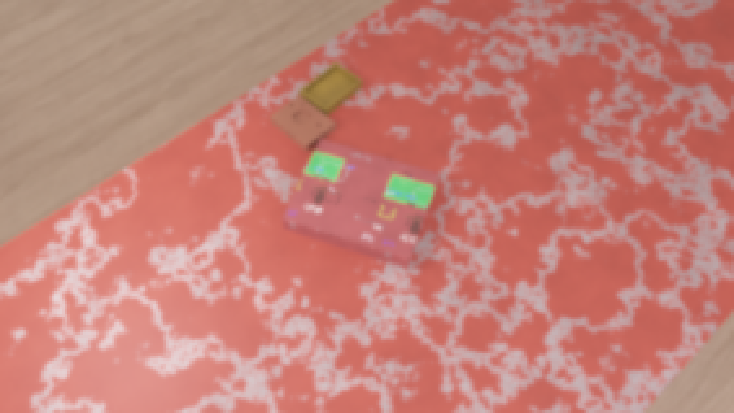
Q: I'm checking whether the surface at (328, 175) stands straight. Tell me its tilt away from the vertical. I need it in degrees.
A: 90 deg
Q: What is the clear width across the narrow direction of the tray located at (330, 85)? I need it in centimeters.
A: 5.4 cm
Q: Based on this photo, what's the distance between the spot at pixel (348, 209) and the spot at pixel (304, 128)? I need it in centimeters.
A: 17.9 cm
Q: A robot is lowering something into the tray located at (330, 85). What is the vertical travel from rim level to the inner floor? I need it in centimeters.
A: 1.4 cm
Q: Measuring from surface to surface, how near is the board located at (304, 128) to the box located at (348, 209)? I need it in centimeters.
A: 1.4 cm
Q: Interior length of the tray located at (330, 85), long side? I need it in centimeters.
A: 8.0 cm
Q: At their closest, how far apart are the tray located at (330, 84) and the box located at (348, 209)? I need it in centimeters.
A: 6.8 cm
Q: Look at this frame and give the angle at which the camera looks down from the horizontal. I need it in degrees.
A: 58 deg
